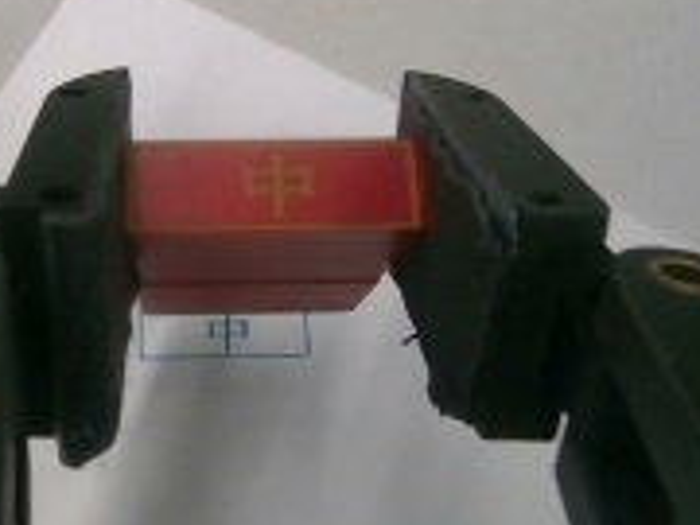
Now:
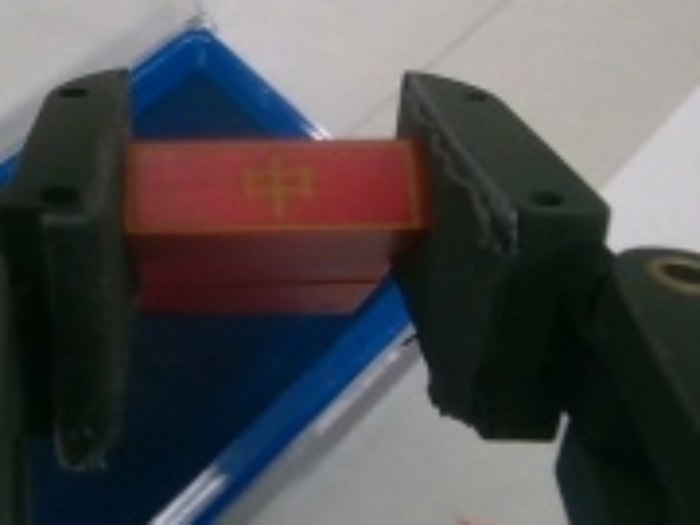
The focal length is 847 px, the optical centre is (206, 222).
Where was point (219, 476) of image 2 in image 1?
moved
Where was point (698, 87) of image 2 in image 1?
[62, 7]
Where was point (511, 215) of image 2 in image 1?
on the gripper
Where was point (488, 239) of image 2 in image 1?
on the gripper
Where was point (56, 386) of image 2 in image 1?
on the gripper
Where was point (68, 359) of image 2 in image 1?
on the gripper
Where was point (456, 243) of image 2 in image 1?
on the gripper
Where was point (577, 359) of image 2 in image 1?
on the gripper
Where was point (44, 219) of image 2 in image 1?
on the gripper
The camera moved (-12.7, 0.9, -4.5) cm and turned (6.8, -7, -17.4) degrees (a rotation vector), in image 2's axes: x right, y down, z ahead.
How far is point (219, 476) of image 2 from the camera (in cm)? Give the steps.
Same point in image 1: it moved, so can't triangulate
Estimated depth ~ 15.4 cm
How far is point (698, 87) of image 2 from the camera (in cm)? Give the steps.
Same point in image 1: (62, 7)
Lens distortion: small
Corrected for the turn = (62, 7) rotated by (-6.8, 7, 17.4) degrees = (221, 95)
Parallax in x = 221 - 698 = -477 px
Pixels from centre = 221 - 206 = 15 px
Depth = (focal length * move right - pixels from centre * move ahead) / parallax = (847 * (-12.7) - 15 * (-4.5)) / (-477) = (-10756.9 - (-67.5)) / (-477) = -10689.4 / (-477) = 22.4 cm
